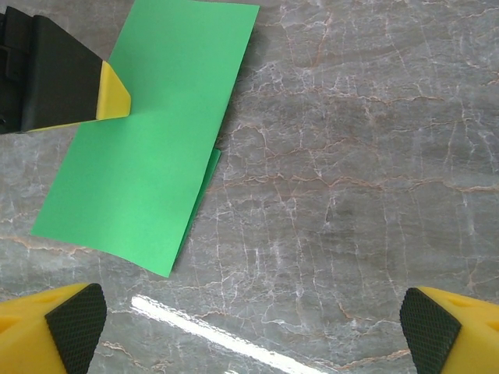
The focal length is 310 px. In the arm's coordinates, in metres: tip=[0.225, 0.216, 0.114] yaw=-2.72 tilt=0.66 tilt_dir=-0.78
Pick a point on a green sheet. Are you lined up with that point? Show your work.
Green sheet: at (122, 198)
Going straight down, the gripper lands at: (297, 264)
Offset right in the picture: about -0.118 m
Offset up in the picture: about 0.043 m
Picture right, in the arm's axes = (cos(yaw), sin(yaw)) = (cos(-2.72), sin(-2.72)) = (-0.912, -0.409)
Picture up, in the arm's axes = (-sin(yaw), cos(yaw)) = (0.409, -0.912)
Move = offset right * picture right + offset up * picture up = -0.118 * (-0.912, -0.409) + 0.043 * (0.409, -0.912) = (0.125, 0.009) m
Target = tip + move = (0.225, 0.216) + (0.125, 0.009) = (0.350, 0.225) m
Length of the move = sqrt(0.125^2 + 0.009^2) = 0.125 m
Lined up (within 0.02 m)? 0.125 >= 0.02, so no
